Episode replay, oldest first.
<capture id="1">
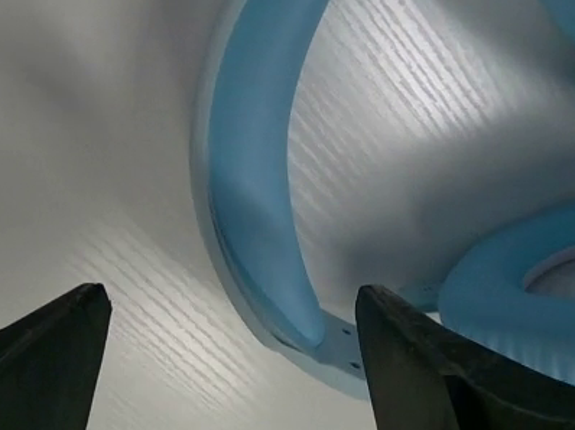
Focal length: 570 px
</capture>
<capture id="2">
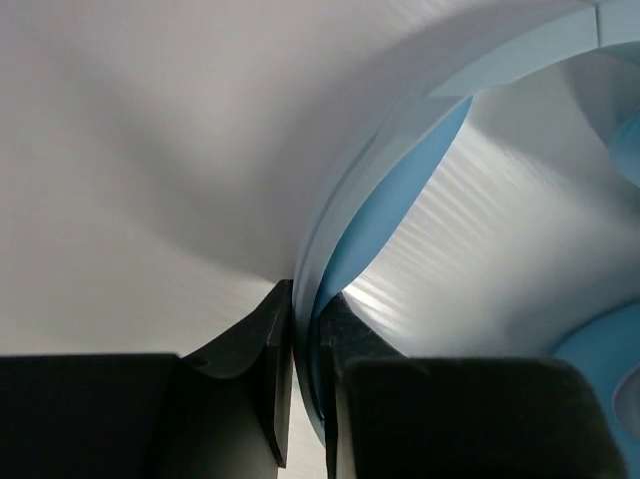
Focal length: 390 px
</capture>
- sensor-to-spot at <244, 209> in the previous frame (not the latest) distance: 17 cm
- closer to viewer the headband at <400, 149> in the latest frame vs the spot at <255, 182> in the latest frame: The headband at <400, 149> in the latest frame
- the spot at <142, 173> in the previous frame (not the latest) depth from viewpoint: 20 cm
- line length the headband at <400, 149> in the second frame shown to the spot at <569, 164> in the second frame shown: 8 cm
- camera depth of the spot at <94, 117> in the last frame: 12 cm
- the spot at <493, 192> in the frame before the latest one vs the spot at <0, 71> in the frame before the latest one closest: The spot at <0, 71> in the frame before the latest one
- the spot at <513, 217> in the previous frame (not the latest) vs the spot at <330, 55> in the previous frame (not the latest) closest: The spot at <330, 55> in the previous frame (not the latest)
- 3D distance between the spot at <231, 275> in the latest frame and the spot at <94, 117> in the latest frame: 7 cm
